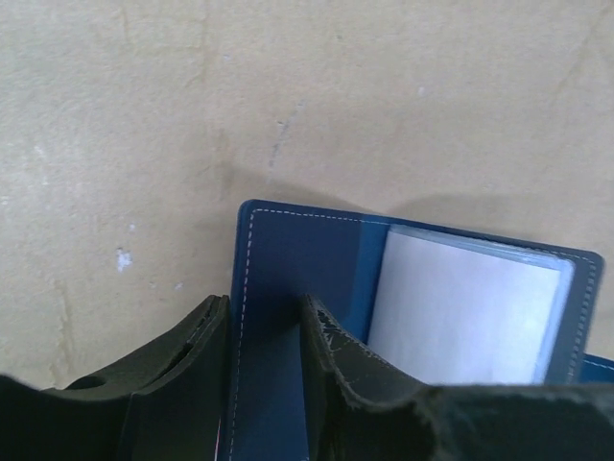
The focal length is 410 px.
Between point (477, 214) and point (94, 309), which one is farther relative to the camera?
point (477, 214)

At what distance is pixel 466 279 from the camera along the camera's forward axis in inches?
5.80

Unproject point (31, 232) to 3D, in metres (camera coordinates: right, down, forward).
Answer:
(-0.097, 0.001, 0.138)

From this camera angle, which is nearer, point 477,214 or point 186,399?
point 186,399

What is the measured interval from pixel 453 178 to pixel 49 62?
0.17m

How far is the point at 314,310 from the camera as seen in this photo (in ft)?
0.40

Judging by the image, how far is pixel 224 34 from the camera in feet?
0.49

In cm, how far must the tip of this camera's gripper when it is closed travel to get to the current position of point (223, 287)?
2.4

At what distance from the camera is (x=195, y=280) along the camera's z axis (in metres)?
0.16

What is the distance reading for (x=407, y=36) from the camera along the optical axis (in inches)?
6.80

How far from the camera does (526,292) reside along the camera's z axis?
14.0 cm

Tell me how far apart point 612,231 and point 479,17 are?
134mm

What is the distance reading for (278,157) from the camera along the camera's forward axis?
16.3 centimetres

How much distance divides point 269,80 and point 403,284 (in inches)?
3.72

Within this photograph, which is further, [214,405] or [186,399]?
[214,405]

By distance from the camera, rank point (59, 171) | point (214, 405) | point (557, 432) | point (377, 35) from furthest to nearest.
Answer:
1. point (377, 35)
2. point (59, 171)
3. point (214, 405)
4. point (557, 432)

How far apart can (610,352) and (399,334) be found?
156 mm

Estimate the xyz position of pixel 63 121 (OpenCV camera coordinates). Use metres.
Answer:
(-0.084, -0.037, 0.137)

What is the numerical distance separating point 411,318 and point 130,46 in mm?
142

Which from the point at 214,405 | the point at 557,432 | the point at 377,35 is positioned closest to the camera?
the point at 557,432

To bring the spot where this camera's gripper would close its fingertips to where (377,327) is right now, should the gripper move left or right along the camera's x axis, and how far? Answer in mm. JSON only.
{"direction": "right", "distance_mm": 45}

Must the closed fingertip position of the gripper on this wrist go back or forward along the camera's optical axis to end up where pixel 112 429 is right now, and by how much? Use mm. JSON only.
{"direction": "back", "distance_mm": 102}

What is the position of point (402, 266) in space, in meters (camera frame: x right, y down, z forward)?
(0.037, 0.014, 0.165)

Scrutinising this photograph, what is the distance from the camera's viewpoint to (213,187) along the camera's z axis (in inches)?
6.14

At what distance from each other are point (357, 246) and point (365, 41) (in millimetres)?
82

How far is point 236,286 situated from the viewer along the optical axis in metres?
0.14

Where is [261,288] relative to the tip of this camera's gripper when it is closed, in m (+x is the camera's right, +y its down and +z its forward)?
(0.000, -0.006, -0.003)
